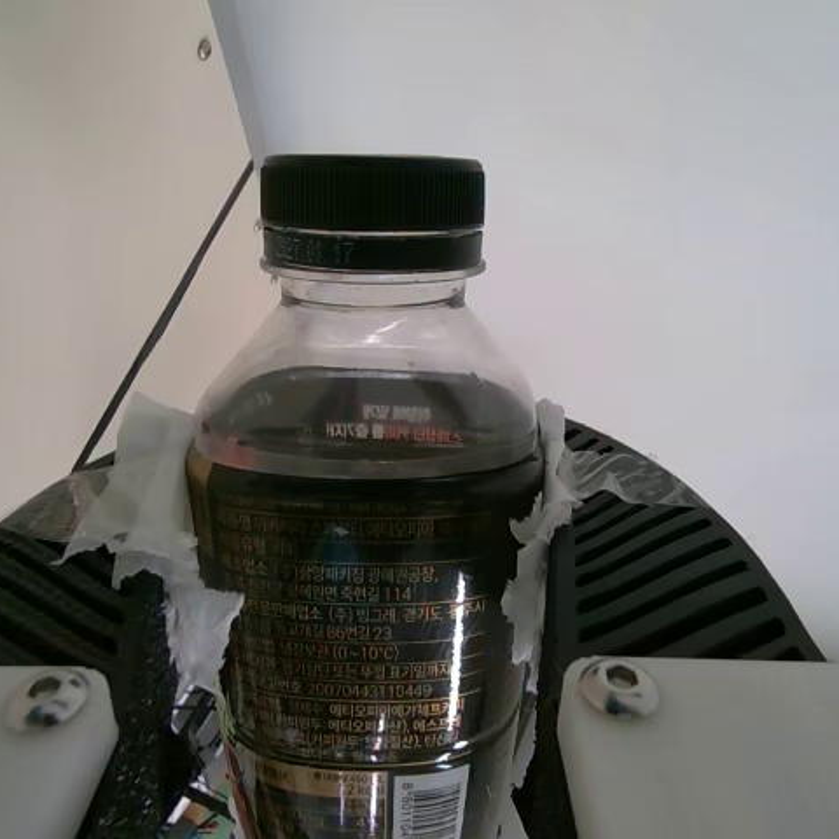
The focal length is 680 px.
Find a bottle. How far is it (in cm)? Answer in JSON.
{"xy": [362, 462], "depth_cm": 9.3}
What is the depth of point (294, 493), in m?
0.09
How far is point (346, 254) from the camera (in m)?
0.10
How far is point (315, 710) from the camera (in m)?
0.10
